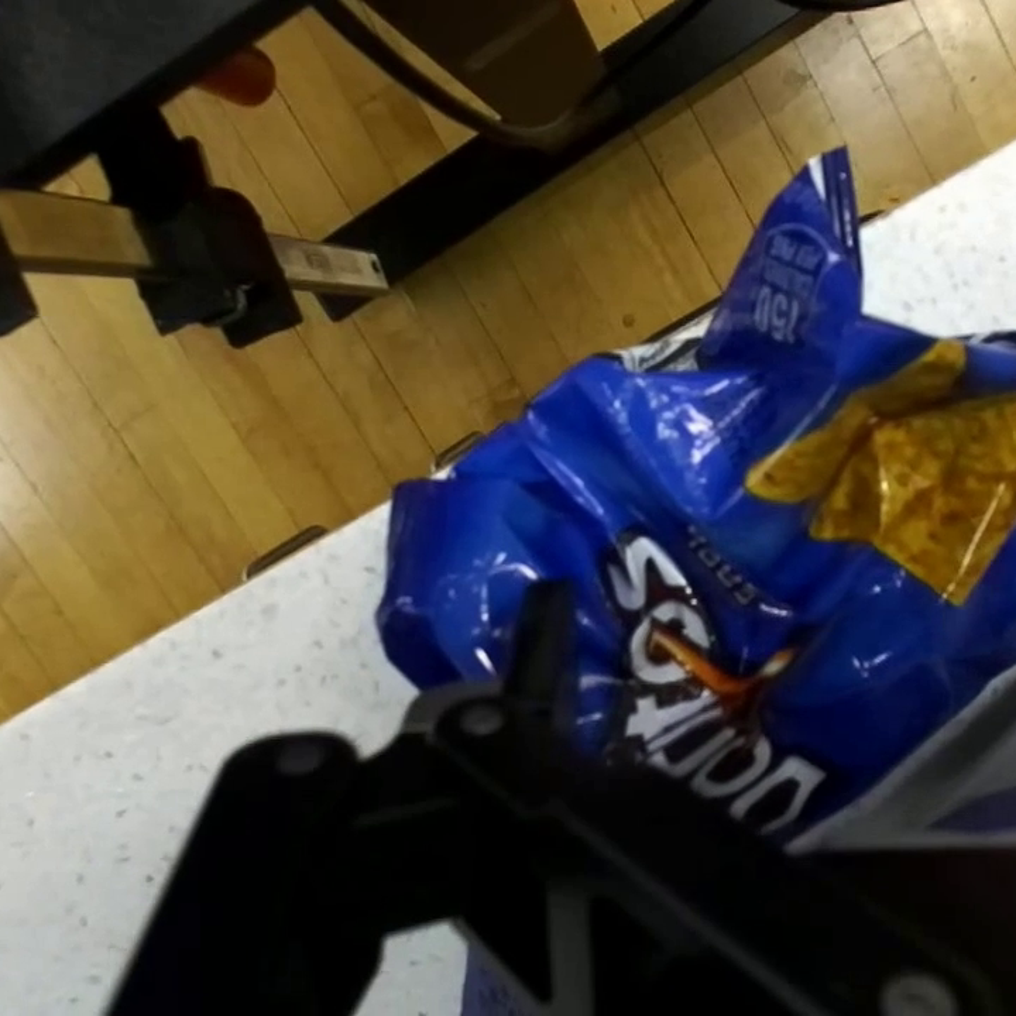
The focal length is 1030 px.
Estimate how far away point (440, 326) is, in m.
1.064
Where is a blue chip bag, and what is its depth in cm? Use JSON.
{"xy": [830, 498], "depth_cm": 16.9}
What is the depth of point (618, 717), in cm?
17.5
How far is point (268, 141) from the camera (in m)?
1.040
